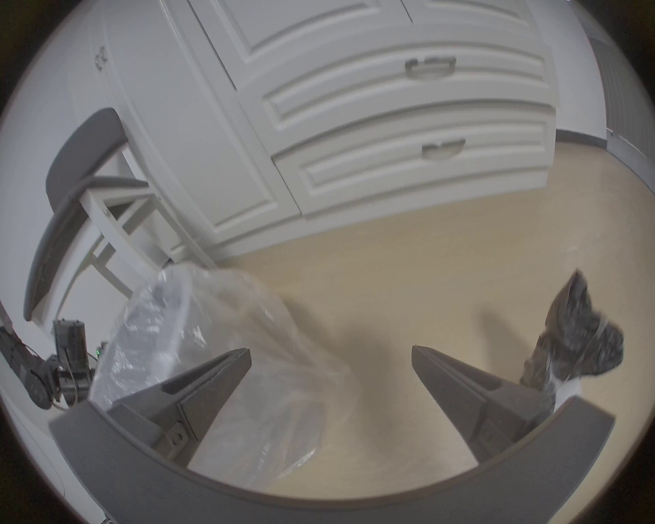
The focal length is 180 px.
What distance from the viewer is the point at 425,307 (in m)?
0.267

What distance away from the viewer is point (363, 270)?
0.382 meters

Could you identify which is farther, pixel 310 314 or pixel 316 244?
pixel 316 244

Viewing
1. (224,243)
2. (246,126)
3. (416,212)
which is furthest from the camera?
(224,243)

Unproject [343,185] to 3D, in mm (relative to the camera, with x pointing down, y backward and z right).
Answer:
(-195, -424, 40)

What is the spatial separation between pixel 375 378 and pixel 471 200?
0.510 meters

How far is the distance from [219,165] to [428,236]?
0.571 meters

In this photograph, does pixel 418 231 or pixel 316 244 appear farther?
pixel 316 244

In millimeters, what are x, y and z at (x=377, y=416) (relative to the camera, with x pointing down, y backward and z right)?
(205, -185, 66)

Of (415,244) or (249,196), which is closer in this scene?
(415,244)

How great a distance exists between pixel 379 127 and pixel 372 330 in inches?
15.98

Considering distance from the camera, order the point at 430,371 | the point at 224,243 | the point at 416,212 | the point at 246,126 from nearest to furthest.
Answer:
the point at 430,371 → the point at 246,126 → the point at 416,212 → the point at 224,243

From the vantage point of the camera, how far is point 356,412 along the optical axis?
0.651 feet

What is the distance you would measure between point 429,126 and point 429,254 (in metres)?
0.282

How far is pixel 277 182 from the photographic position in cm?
43.7

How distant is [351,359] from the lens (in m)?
0.258

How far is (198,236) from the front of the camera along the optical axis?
608 millimetres

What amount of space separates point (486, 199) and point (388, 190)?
291mm

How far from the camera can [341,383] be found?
0.237 metres

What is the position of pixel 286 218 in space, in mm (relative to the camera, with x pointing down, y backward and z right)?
(-134, -520, -127)

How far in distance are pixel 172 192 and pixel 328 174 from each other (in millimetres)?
547

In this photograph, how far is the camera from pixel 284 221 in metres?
0.541

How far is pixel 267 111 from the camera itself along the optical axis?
0.299 meters
